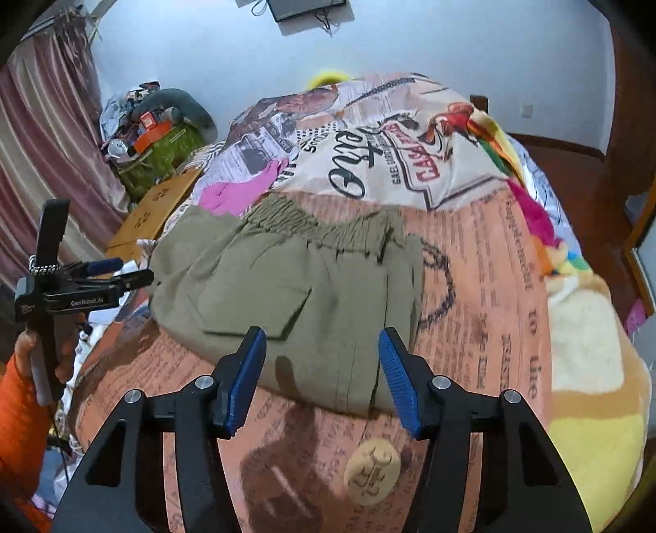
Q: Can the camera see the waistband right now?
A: Yes.
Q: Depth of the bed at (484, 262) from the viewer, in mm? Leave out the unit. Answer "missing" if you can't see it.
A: 240
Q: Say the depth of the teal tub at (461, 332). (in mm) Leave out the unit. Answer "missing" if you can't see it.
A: missing
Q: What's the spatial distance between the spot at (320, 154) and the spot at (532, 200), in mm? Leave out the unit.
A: 352
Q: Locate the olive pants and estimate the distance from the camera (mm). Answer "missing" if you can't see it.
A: (295, 286), 191 mm
